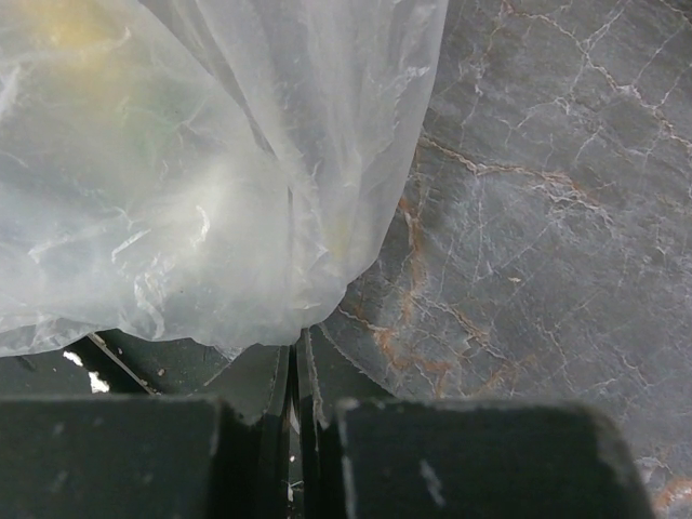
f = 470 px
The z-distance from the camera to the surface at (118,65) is 6.3 inches.
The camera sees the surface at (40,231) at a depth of 6.2 inches.
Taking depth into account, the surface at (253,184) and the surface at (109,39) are 2.9 inches apart.
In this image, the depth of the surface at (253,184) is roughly 6.2 inches.
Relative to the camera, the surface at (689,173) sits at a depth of 6.6 inches.
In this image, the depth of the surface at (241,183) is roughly 6.2 inches.
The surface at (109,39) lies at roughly 6.2 inches from the camera.
